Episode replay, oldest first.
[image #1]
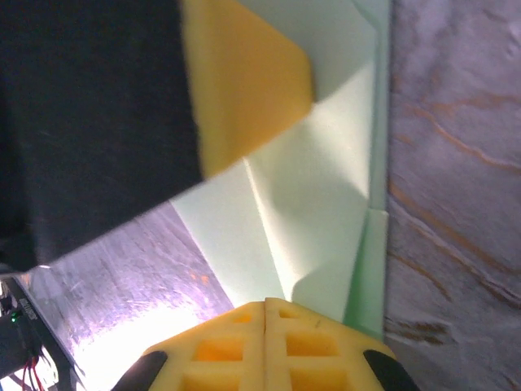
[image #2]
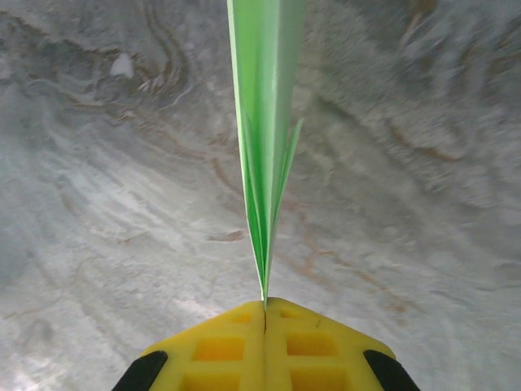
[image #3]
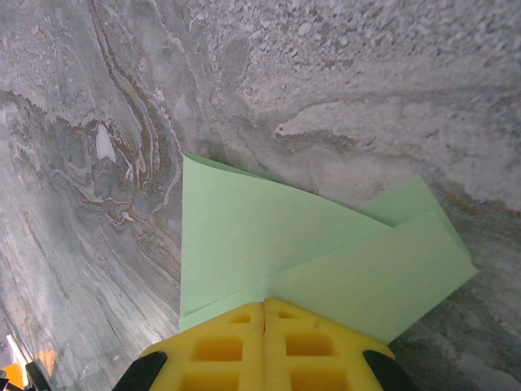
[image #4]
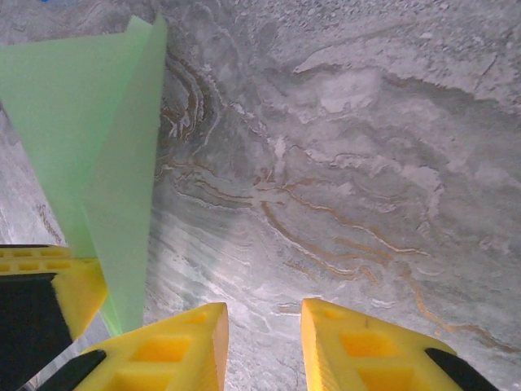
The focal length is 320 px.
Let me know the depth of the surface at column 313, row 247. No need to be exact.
135 millimeters
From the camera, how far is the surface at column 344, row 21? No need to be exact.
123 millimeters
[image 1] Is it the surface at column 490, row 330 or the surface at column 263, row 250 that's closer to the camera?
the surface at column 490, row 330
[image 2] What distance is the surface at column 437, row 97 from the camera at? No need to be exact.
161 millimeters
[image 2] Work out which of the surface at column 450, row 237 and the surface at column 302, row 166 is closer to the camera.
the surface at column 450, row 237
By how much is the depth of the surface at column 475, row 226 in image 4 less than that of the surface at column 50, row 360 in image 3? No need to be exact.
251 millimeters
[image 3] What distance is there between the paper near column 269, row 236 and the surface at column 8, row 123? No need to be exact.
317 millimeters
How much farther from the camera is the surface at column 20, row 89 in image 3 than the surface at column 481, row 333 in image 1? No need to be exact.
173 millimeters
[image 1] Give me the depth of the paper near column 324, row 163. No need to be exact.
85 millimeters
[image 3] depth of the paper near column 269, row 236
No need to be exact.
89 millimeters
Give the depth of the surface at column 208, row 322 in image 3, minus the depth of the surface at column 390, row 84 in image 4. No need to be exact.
-36 millimeters
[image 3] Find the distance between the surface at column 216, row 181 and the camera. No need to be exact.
100 millimeters
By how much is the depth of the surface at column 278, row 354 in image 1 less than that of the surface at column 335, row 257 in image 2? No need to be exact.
112 millimeters
